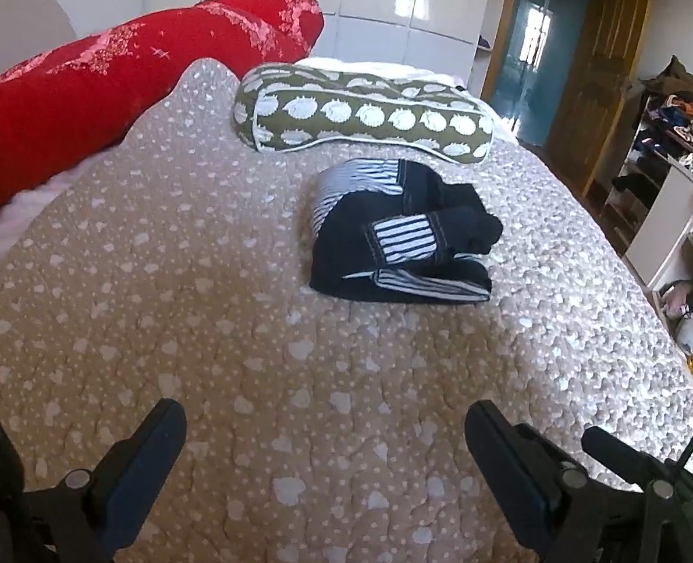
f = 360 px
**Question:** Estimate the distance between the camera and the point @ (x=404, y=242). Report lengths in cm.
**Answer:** The point @ (x=404, y=242) sits about 24.6 cm away.

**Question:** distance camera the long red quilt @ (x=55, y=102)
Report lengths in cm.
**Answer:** I'd say 32.4 cm.

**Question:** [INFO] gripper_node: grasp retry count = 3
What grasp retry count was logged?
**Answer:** The logged grasp retry count was 3.

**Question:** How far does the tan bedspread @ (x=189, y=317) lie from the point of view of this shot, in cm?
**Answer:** Roughly 24.7 cm from the viewpoint.

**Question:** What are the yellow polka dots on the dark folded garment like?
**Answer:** The dark folded garment has no yellow polka dots; it has striped sections instead.

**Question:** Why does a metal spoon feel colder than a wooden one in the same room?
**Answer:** Metal conducts heat away from your hand faster than wood does.

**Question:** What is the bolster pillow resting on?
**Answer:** The bed's quilted cover

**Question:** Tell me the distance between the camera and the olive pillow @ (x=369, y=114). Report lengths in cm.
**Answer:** It's 47.8 cm away.

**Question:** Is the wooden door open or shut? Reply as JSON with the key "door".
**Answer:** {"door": "open"}

